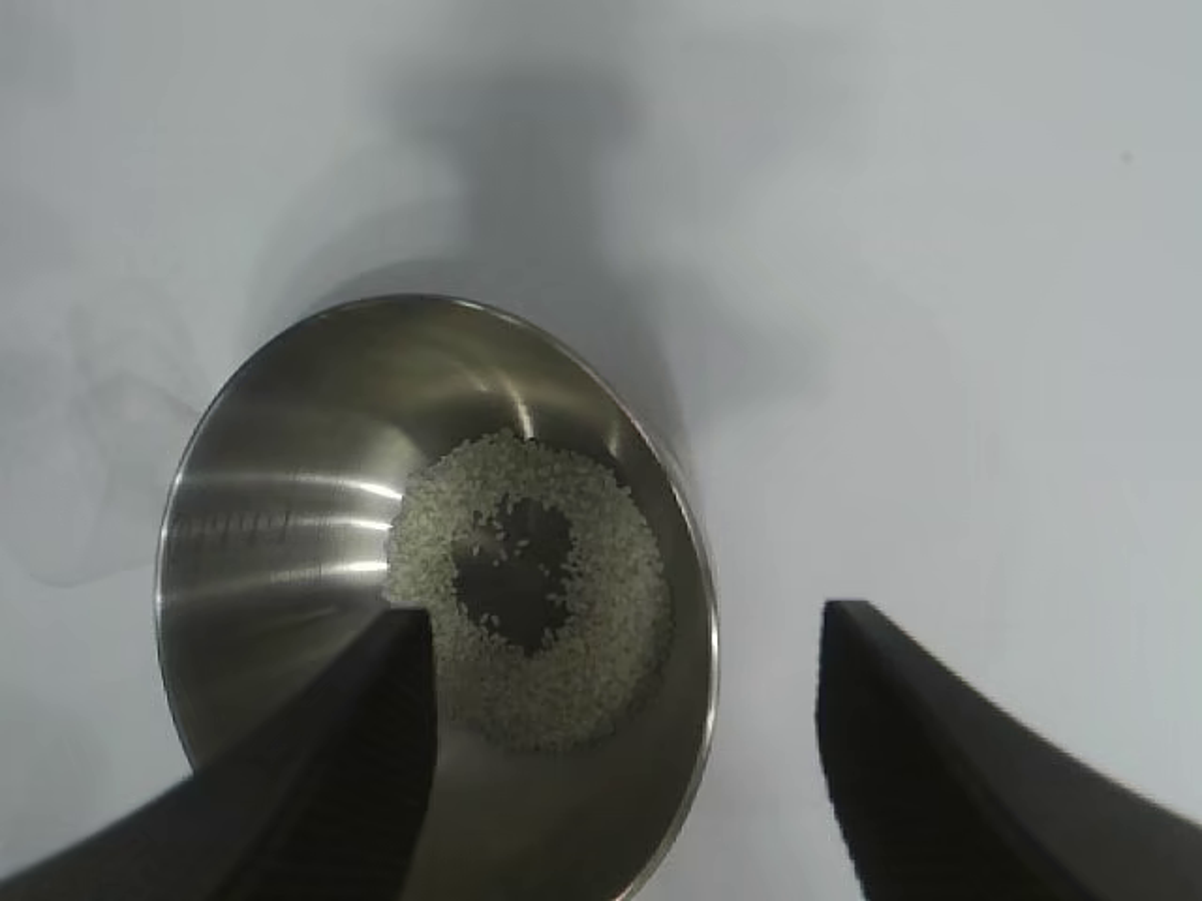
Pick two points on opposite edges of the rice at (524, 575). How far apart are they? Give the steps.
True size ≈ 11.9 cm
Endpoints: (463, 443), (600, 738)
Size in the image = √((600 − 463)² + (738 − 443)²) = 325 px
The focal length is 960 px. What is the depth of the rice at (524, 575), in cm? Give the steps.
Distance = focal length × true size / size in the image = 960 × 11.9 / 325 = 35.2 cm
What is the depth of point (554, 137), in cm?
37.0
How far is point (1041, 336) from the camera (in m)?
0.313
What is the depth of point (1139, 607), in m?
0.301
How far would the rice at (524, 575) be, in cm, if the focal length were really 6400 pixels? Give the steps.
Distance = focal length × true size / size in the image = 6400 × 11.9 / 325 = 234.3 cm
